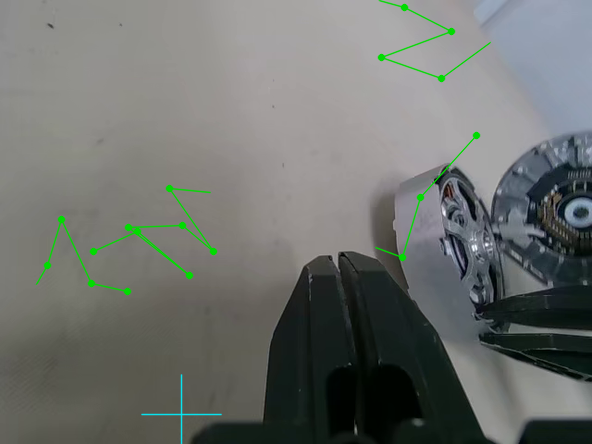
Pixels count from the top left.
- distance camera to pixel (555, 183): 193 mm
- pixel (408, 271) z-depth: 174 mm
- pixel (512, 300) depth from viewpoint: 162 mm
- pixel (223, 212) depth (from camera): 135 mm
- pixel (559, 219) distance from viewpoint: 191 mm
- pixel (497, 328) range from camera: 167 mm
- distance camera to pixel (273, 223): 148 mm
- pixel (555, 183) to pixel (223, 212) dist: 176 mm
